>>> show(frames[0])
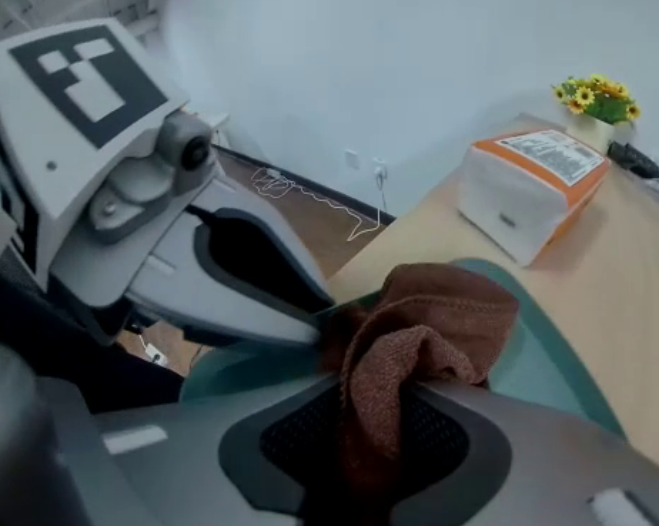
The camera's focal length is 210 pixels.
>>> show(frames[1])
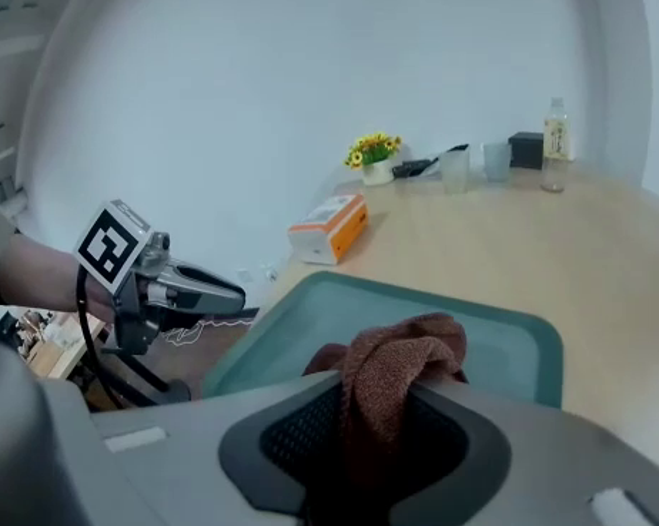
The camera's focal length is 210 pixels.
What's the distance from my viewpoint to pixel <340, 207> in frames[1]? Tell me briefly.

39.3 centimeters, roughly.

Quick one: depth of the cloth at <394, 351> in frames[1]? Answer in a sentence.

The depth is 8.4 centimeters.

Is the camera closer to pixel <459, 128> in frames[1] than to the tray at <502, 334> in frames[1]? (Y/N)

N

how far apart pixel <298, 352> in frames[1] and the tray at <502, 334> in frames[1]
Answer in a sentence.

It's about 22.7 centimeters.

